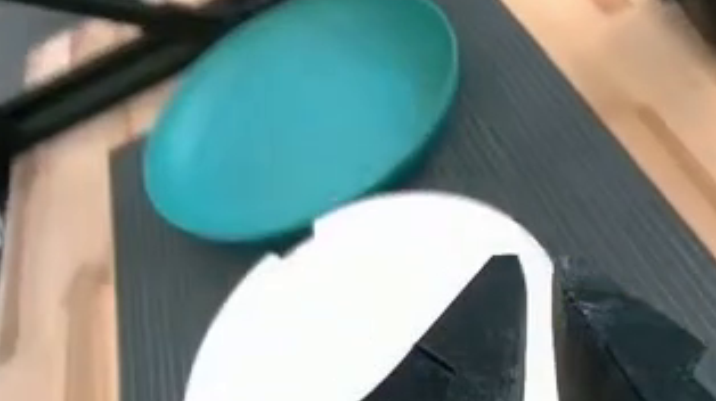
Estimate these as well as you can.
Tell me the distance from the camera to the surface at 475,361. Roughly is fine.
From where the picture was taken, the surface at 475,361 is about 7 cm away.
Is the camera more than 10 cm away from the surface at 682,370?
No
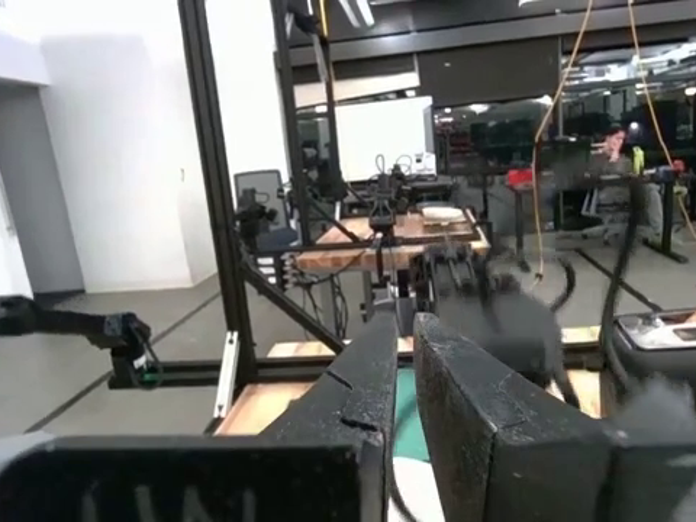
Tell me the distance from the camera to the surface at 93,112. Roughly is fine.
From where the picture was taken, the surface at 93,112 is about 426 cm away.
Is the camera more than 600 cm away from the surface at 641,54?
No
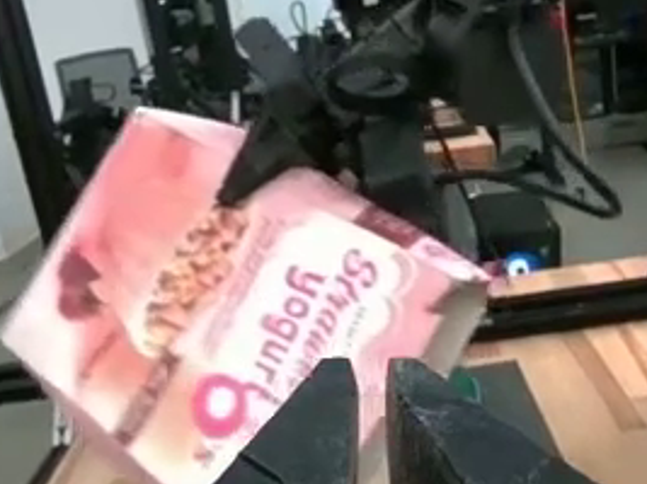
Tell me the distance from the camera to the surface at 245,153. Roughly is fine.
From where the picture was taken, the surface at 245,153 is about 51 cm away.
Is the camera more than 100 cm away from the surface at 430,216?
No
